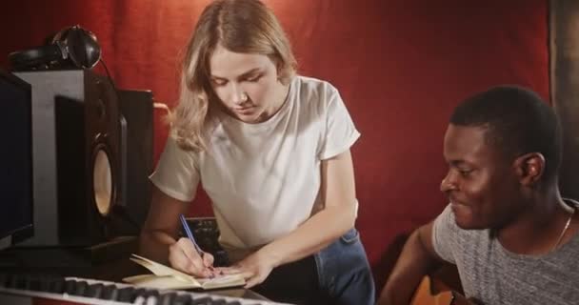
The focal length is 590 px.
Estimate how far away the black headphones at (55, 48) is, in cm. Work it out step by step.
Edges: (8, 54), (101, 51)
Physical size ≈ 20.7 cm
Size in the image = √((101 - 8)² + (54 - 51)²) = 93 px
Depth = focal length · physical size / size in the image = 590 · 20.7 / 93 = 131.3 cm
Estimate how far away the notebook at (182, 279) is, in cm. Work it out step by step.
Edges: (129, 259), (244, 280)
Physical size ≈ 23.8 cm
Size in the image = √((244 - 129)² + (280 - 259)²) = 117 px
Depth = focal length · physical size / size in the image = 590 · 23.8 / 117 = 120.0 cm
